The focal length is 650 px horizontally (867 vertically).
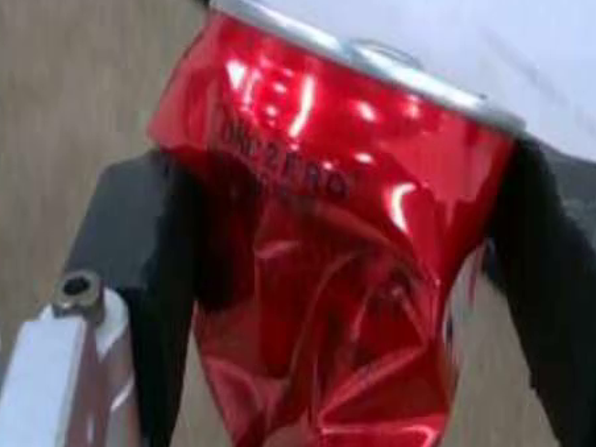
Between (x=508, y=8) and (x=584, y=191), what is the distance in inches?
16.28

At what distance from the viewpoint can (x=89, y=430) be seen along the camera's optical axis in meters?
0.08

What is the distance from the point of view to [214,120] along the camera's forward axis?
0.10m

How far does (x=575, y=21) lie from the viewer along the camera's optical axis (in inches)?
17.87

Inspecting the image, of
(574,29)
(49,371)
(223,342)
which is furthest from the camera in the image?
(574,29)

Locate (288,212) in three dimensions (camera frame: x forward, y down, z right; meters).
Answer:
(0.099, -0.001, -0.002)

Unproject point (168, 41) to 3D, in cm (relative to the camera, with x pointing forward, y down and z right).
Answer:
(72.0, -15.6, -14.8)

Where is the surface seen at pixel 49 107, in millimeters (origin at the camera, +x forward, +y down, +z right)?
(665, -92, -261)

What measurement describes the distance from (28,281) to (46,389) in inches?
22.57

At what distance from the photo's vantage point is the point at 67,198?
0.63 meters

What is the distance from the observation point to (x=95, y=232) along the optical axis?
96 mm

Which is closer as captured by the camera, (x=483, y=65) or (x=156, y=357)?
(x=156, y=357)

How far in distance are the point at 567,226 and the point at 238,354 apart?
5.6 cm

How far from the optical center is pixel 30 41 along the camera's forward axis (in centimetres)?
68.9

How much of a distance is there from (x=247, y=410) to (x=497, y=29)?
0.44 meters

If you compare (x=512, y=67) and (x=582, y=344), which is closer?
(x=582, y=344)

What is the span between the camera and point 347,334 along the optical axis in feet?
0.33

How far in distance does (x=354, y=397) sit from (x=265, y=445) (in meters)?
0.02

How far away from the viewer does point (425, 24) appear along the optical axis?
1.778ft

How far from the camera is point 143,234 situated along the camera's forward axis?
96 mm

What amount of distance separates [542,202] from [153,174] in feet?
0.21

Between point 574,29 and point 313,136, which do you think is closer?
point 313,136

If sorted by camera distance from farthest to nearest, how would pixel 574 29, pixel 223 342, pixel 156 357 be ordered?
pixel 574 29, pixel 223 342, pixel 156 357
